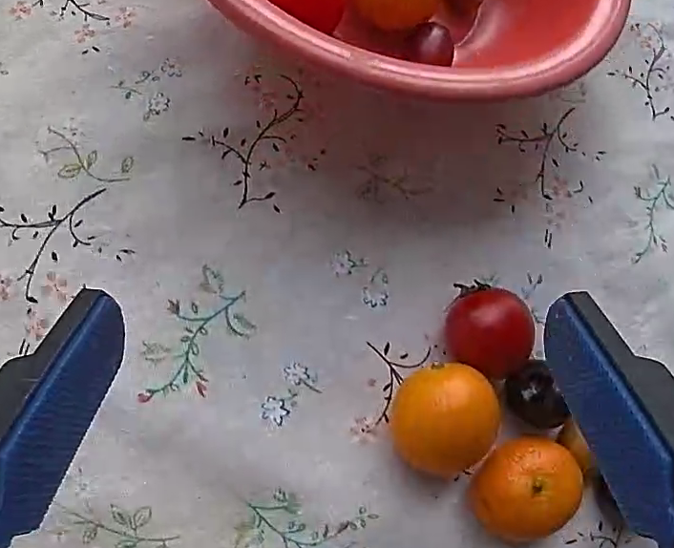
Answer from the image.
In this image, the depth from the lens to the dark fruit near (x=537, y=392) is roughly 19 centimeters.
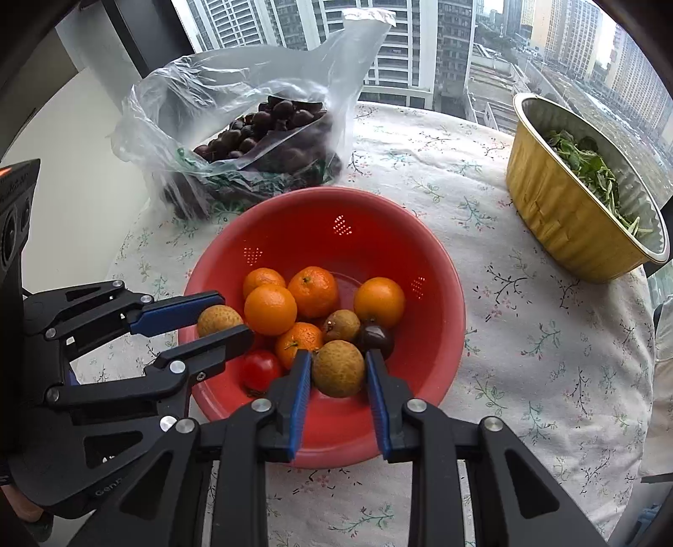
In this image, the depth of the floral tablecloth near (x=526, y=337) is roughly 18 centimeters.
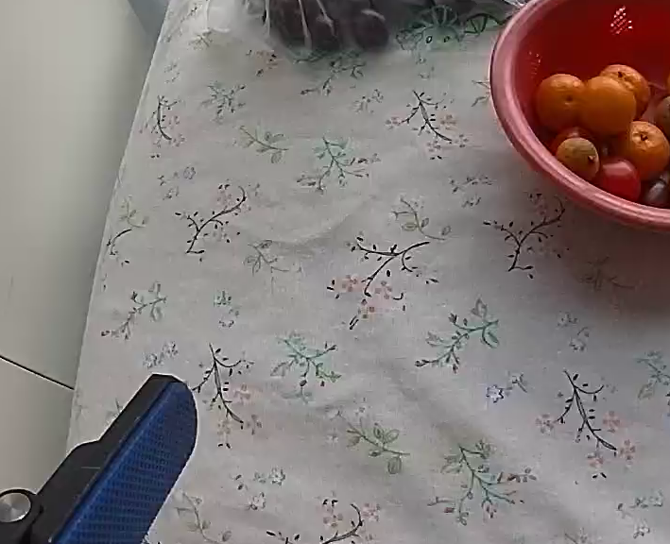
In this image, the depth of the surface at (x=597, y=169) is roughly 29 centimeters.
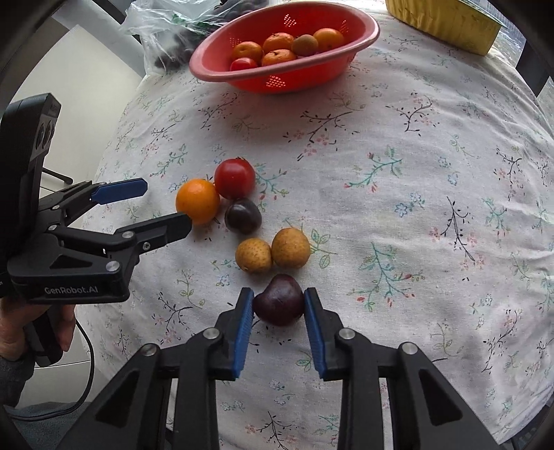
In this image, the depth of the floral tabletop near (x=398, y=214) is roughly 13 centimeters.
